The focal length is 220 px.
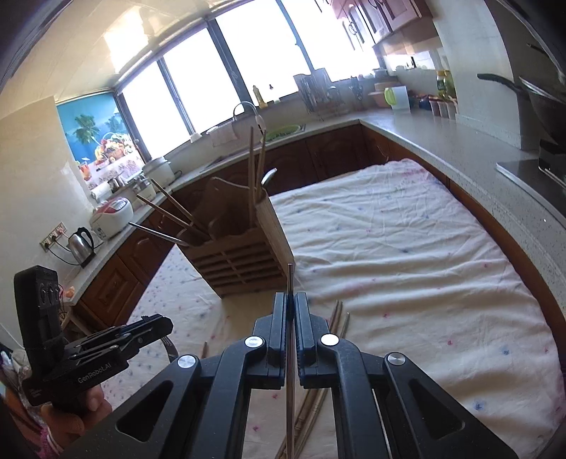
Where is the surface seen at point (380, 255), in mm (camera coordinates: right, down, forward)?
(144, 20, 317)

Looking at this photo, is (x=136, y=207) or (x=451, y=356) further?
(x=136, y=207)

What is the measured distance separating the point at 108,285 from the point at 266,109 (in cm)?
170.5

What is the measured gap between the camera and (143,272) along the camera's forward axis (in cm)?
111.5

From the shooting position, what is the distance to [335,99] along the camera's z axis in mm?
1322

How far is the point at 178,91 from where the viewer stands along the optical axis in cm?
163.1

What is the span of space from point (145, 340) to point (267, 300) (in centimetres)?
20.5

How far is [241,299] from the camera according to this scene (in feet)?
1.165

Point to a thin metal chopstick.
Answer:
(290, 282)

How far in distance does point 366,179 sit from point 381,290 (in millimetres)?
352

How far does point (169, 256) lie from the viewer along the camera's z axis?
2.017ft

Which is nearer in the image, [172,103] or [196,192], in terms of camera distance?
[196,192]

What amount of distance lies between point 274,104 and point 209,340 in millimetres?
1795

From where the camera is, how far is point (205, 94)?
1.663 m

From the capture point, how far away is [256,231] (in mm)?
278

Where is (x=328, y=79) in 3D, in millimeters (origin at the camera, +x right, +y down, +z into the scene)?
(307, -1222, 1281)

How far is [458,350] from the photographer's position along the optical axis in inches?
6.22

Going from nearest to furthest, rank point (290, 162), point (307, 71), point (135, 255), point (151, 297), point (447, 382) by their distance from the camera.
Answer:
point (447, 382) < point (151, 297) < point (135, 255) < point (290, 162) < point (307, 71)
